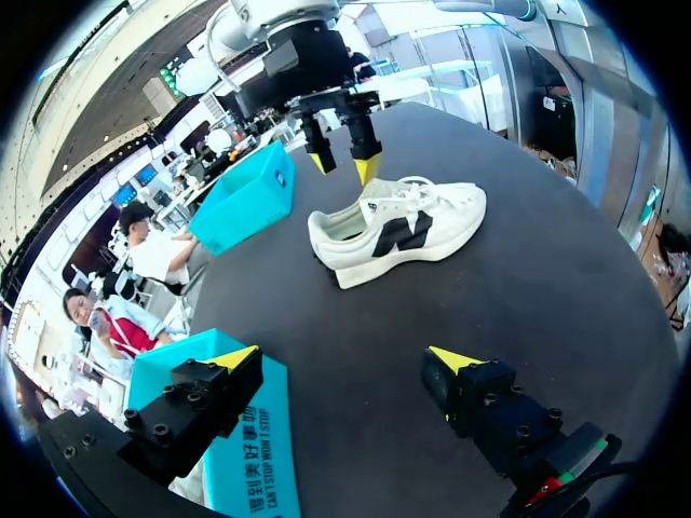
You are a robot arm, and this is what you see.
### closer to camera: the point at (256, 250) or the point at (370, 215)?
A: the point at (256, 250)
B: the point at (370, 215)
B

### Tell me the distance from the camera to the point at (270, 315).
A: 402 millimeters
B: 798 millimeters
A

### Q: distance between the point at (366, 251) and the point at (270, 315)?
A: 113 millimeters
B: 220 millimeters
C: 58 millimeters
B

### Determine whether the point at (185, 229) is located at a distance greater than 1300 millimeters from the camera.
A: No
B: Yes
B

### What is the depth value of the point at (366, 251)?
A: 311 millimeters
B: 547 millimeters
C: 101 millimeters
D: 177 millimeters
A

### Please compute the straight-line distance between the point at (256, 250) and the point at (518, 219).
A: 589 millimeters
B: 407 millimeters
A

